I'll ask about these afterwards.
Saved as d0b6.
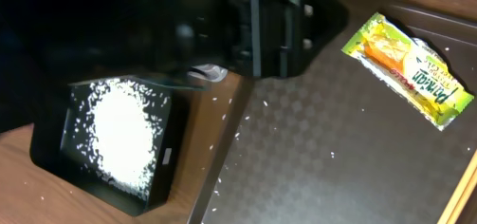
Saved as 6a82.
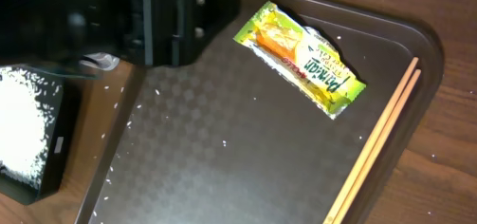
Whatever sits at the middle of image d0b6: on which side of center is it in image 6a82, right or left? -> left
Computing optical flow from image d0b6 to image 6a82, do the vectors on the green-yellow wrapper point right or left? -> left
